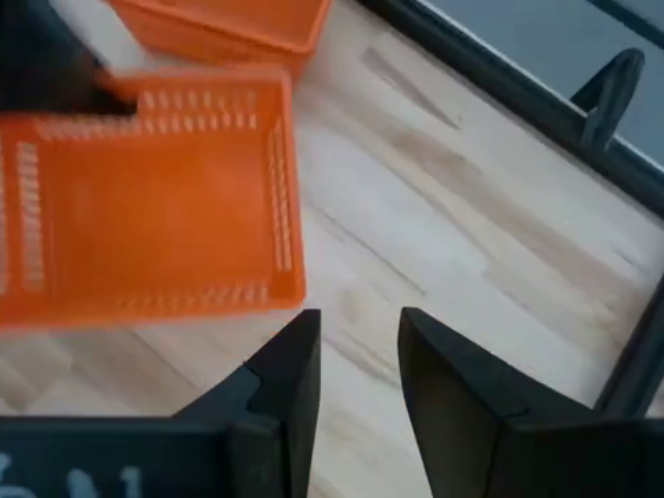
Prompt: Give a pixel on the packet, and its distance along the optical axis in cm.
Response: I can't find the packet in this picture.

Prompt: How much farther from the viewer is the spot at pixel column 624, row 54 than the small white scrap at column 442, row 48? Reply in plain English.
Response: I can't answer that: there isn't a small white scrap in the photo.

